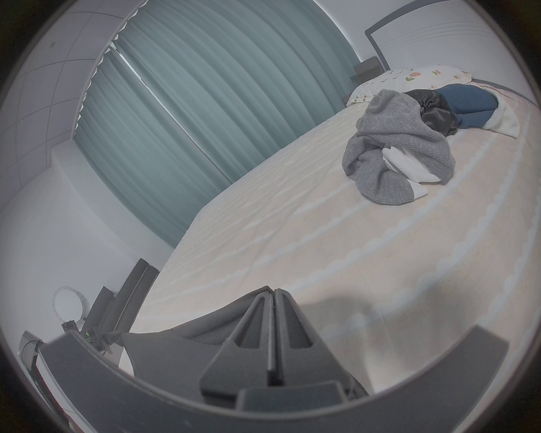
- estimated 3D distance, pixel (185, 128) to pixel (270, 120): 0.820 m
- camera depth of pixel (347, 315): 0.130 m
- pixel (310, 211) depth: 0.300 m
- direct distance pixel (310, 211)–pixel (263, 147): 1.144 m
